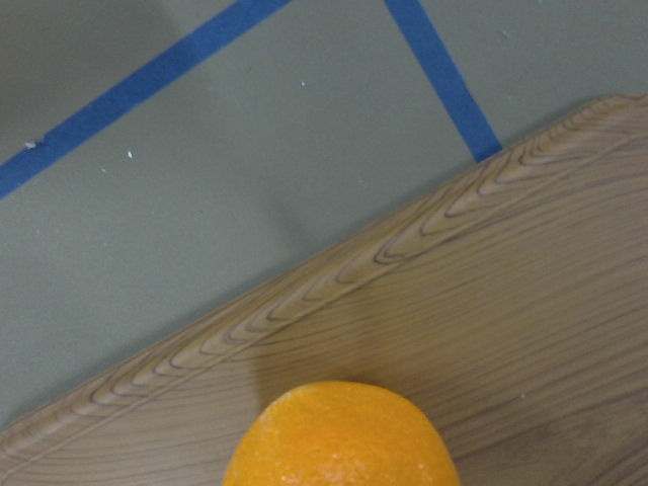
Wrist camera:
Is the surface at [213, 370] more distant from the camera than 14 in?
no

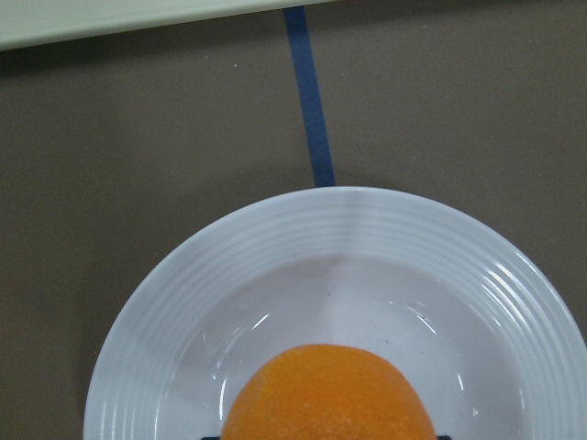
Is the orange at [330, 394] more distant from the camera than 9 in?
no

